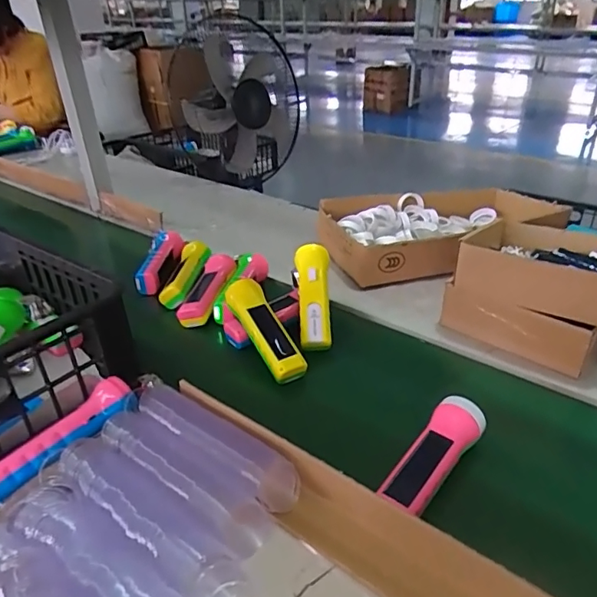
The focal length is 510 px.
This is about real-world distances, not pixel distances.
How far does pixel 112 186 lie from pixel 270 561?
3.625 ft

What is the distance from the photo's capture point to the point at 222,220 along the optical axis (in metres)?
1.19

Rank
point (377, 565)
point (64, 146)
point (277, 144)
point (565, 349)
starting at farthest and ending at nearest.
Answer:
point (277, 144) > point (64, 146) > point (565, 349) > point (377, 565)

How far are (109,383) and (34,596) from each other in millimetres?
225

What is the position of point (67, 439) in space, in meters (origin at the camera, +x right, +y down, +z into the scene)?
(-0.226, 0.139, 0.515)

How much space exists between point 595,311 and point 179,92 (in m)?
1.64

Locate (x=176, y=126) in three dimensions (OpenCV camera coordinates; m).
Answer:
(-0.469, -0.670, 2.048)

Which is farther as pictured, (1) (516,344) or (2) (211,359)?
(2) (211,359)

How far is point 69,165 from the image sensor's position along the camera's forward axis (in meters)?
1.46

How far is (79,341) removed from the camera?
68.8 cm

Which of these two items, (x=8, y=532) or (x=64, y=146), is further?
(x=64, y=146)

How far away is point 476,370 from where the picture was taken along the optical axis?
0.66 meters

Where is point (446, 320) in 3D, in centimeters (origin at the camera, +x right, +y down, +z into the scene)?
(21.8, 3.2, 73.0)

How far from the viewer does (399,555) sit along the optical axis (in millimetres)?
420

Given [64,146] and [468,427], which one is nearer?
[468,427]

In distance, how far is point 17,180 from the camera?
124.1 centimetres

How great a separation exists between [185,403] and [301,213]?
2.234 feet

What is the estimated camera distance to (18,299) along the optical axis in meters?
0.69

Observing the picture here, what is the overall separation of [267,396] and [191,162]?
1.23 metres

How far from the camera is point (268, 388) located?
2.361ft

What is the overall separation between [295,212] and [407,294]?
0.45 metres

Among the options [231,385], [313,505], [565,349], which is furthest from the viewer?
[231,385]

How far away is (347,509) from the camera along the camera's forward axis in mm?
459
